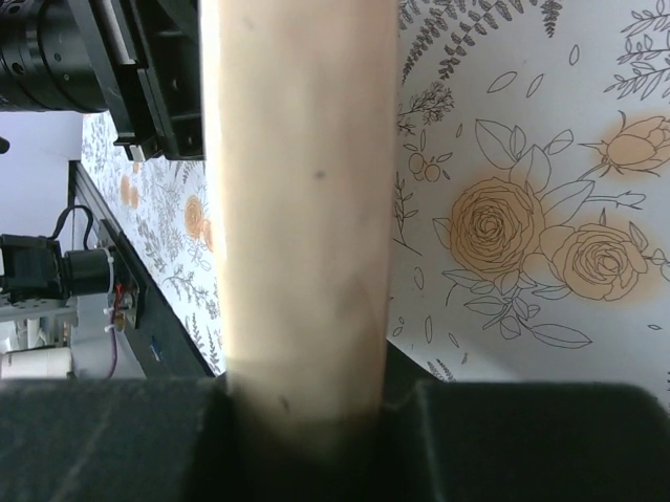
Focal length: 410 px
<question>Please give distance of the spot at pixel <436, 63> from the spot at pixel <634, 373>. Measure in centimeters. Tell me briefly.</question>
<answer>About 14.4 cm, straight-line.</answer>
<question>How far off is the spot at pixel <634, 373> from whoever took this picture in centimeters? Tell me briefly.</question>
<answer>Maybe 13.5 cm.</answer>
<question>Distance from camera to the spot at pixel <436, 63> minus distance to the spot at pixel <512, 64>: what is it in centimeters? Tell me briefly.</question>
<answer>by 2.5 cm</answer>
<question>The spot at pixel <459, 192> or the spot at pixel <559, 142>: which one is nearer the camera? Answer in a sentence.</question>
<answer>The nearer one is the spot at pixel <559, 142>.</answer>
